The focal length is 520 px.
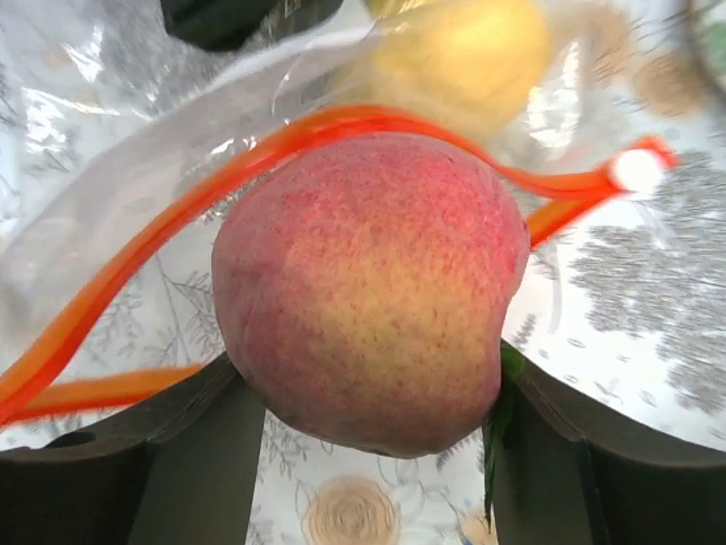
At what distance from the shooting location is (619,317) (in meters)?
0.219

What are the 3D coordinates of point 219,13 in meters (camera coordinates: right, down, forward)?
(-0.042, -0.076, 0.153)

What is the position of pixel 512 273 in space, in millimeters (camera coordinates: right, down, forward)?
(31, 0, 105)

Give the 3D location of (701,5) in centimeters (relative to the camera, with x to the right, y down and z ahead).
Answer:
(14.7, -11.5, 21.7)

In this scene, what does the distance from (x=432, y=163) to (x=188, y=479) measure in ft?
0.240

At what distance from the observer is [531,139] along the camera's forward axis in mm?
227

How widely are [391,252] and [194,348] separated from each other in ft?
0.544

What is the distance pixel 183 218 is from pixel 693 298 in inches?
8.98

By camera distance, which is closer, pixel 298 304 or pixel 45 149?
pixel 298 304

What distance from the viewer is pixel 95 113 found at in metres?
0.244

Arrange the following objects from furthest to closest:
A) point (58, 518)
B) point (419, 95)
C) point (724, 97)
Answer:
point (724, 97), point (419, 95), point (58, 518)

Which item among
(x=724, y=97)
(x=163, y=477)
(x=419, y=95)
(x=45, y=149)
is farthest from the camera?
(x=45, y=149)

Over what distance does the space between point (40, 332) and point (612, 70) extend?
0.285 meters

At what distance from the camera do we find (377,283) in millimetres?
92

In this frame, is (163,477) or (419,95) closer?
(163,477)

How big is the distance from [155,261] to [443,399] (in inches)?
7.15

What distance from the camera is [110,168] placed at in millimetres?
241

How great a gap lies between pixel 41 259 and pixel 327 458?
160 mm

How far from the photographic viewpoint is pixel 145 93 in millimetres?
242

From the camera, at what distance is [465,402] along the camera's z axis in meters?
0.097

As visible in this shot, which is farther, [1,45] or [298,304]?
[1,45]

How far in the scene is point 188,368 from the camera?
23.2 centimetres

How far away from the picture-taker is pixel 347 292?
9.2 centimetres
